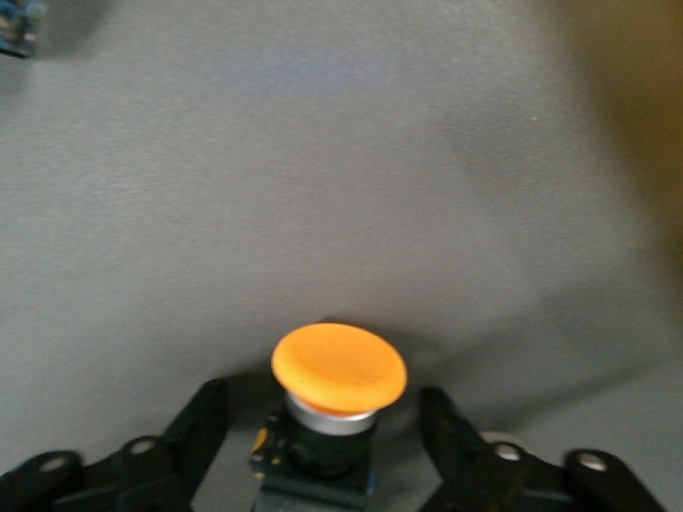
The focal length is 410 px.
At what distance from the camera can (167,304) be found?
0.143 m

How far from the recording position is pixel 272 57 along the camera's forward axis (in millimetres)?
122

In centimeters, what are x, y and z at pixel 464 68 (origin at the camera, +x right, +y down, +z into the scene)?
(3.5, -5.5, 12.0)

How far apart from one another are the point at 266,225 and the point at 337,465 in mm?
77

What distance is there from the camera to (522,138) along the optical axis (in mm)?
124

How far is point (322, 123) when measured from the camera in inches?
4.96

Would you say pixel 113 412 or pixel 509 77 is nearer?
pixel 509 77

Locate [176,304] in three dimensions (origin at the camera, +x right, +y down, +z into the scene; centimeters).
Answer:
(-5.8, 1.6, 14.3)

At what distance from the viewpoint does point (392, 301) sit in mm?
138

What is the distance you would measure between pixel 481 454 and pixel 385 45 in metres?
0.116

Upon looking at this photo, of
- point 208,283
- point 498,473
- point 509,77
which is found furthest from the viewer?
point 208,283

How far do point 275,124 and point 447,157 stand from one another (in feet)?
0.176

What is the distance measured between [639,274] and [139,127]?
0.546ft

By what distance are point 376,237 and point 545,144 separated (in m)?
0.058

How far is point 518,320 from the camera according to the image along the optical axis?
0.138m

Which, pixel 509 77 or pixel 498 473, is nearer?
pixel 498 473

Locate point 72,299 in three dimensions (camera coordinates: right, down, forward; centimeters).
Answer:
(-9.6, 1.5, 14.4)

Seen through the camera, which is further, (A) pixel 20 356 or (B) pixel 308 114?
(A) pixel 20 356

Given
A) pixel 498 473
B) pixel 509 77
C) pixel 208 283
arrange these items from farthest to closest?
pixel 208 283 > pixel 509 77 > pixel 498 473

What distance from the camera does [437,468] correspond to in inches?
5.14

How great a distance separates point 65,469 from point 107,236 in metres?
0.071

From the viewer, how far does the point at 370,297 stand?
13.8cm

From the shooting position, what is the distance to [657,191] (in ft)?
0.409
